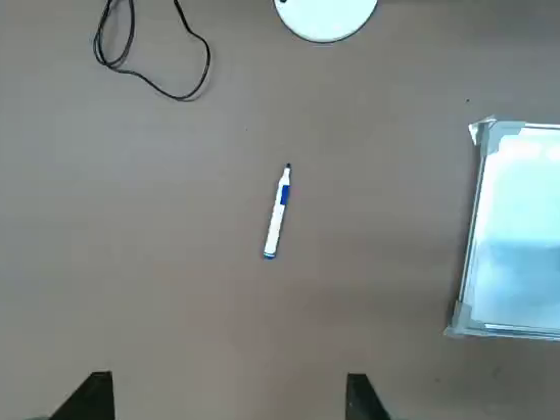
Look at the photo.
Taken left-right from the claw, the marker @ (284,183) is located 4.5 centimetres to the right.
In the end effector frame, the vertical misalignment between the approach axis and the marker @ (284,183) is 9.3 centimetres up.
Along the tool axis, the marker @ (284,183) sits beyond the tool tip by 41.6 centimetres.
